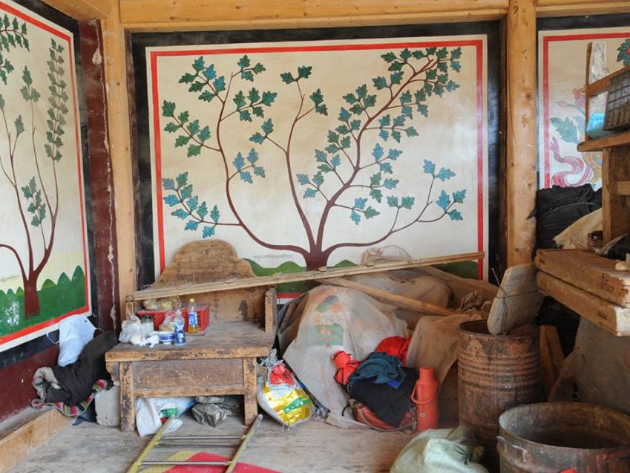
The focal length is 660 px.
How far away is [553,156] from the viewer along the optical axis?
16.9 feet

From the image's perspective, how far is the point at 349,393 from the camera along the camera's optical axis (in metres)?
4.35

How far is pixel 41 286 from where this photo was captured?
14.3 ft

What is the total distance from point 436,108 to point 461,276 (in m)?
1.35

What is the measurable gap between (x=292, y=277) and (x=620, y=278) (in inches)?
110

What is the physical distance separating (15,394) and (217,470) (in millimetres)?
1405

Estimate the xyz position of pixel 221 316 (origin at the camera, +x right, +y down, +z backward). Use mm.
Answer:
(-735, 630, -5185)

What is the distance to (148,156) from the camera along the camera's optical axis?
538 cm

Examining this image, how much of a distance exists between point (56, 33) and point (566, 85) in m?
3.81

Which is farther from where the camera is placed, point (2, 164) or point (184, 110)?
point (184, 110)

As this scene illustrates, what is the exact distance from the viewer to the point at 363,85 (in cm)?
525

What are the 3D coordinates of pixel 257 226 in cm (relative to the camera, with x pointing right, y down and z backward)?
(-46, -8, -535)

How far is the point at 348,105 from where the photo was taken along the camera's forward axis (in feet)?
17.3

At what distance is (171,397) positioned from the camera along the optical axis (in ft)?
14.6

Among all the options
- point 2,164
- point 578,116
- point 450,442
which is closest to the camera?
point 450,442

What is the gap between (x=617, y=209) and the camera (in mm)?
3211

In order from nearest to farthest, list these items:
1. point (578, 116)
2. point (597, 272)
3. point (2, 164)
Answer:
point (597, 272) < point (2, 164) < point (578, 116)

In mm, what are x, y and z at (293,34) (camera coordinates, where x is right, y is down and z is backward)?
(-172, -1610, -5256)

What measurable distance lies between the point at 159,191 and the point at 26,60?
1473 mm

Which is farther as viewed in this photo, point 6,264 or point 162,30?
point 162,30

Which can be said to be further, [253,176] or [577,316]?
[253,176]

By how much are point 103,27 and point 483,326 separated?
3.57m

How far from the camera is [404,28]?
520cm
